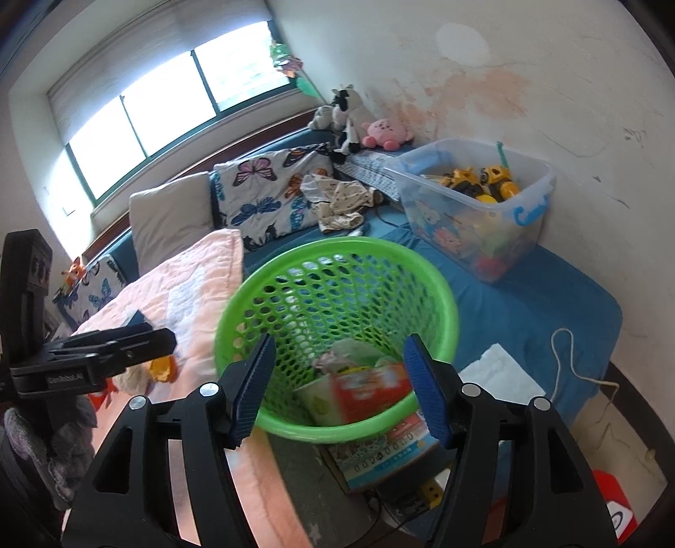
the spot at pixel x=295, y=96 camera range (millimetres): 1666
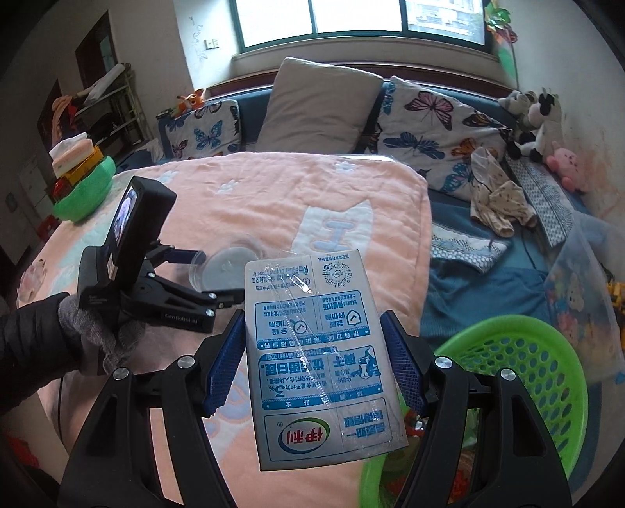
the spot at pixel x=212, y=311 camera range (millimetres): 179
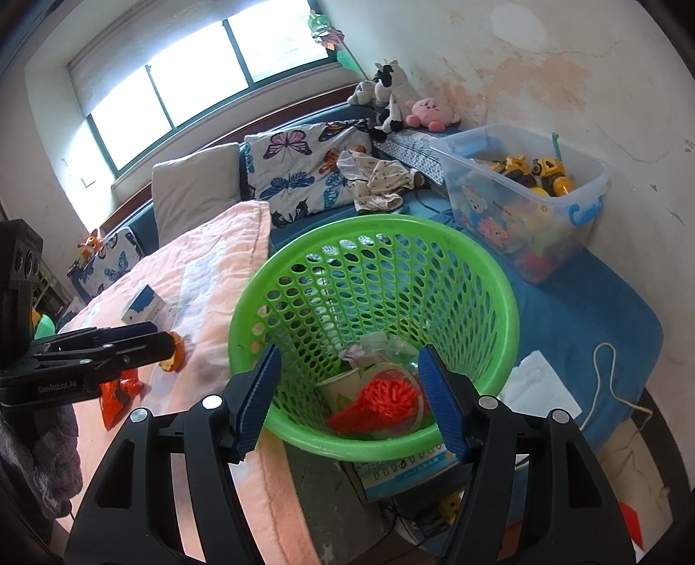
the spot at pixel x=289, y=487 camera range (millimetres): 153
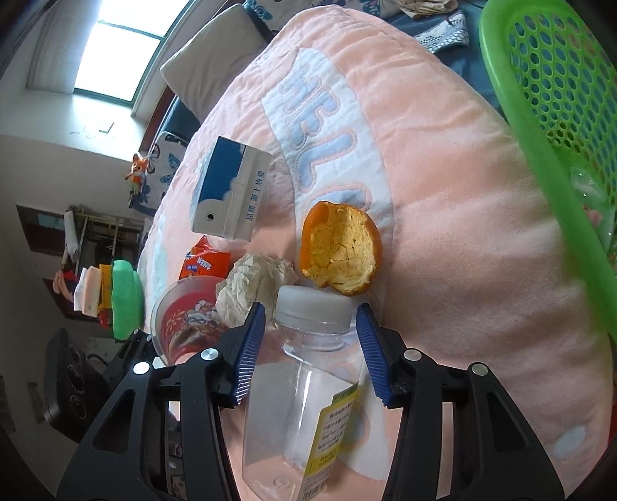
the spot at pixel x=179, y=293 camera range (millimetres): 149
